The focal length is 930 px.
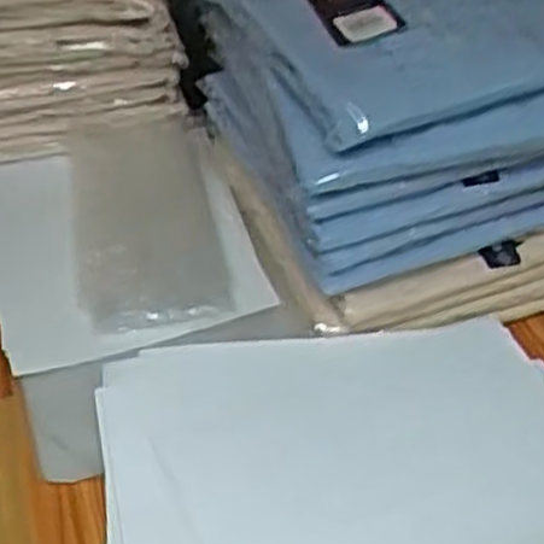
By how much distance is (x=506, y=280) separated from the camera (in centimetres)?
67.4

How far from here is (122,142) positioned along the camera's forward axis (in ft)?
2.96

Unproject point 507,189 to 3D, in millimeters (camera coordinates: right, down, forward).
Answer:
(160, -55, 642)

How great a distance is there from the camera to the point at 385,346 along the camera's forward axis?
62.7cm

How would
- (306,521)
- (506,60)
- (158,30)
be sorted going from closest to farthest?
(306,521)
(506,60)
(158,30)

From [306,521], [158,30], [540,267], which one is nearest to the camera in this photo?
[306,521]

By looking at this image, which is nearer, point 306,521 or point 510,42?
point 306,521

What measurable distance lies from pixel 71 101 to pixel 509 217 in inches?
16.94

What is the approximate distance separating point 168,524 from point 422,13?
37.4cm

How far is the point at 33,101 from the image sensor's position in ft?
2.83

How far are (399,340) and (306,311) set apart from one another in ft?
0.23

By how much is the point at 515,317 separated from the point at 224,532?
0.28 m

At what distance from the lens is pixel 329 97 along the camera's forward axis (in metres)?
0.60

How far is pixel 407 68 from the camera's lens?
1.968 ft

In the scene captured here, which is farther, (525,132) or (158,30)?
(158,30)

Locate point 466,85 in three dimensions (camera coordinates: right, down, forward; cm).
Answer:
(12.2, -11.6, 59.7)

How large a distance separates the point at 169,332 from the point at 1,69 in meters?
0.30

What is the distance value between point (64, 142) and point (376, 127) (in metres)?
0.41

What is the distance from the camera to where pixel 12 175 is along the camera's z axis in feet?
2.89

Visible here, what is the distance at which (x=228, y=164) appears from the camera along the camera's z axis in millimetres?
790

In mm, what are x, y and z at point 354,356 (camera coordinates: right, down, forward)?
(55, 57, 625)

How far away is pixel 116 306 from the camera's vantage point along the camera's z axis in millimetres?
725

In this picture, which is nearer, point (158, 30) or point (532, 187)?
point (532, 187)
